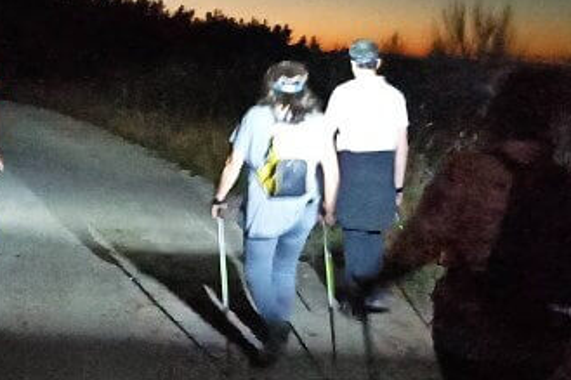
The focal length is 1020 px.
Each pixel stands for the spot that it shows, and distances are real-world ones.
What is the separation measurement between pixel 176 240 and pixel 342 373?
3361 mm

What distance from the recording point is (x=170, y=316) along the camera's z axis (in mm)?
6813

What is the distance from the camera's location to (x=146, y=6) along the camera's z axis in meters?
35.1

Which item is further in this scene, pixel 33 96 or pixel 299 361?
pixel 33 96

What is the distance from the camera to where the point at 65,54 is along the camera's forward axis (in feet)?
105

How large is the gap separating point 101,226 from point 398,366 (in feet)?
12.6

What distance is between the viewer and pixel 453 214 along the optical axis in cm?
358

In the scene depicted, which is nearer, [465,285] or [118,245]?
[465,285]

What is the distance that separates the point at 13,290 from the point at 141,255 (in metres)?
1.63

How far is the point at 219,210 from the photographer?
5969 millimetres

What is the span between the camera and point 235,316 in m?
6.94

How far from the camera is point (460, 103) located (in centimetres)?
1636

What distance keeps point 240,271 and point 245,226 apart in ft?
7.98

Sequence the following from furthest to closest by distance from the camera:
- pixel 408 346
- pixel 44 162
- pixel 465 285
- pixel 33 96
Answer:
1. pixel 33 96
2. pixel 44 162
3. pixel 408 346
4. pixel 465 285

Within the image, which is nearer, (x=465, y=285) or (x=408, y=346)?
(x=465, y=285)

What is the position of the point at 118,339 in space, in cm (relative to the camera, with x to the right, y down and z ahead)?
(-102, 91, 622)

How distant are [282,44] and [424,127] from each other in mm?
18889

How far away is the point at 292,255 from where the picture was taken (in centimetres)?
597

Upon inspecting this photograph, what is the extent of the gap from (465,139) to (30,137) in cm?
694

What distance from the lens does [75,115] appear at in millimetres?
20144

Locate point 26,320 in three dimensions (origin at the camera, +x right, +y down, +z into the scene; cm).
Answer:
(-162, 82, 633)

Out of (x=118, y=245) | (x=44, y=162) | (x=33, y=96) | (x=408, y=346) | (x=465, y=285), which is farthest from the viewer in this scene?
(x=33, y=96)

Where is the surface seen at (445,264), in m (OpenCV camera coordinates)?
(0.56, 0.26, 3.69)
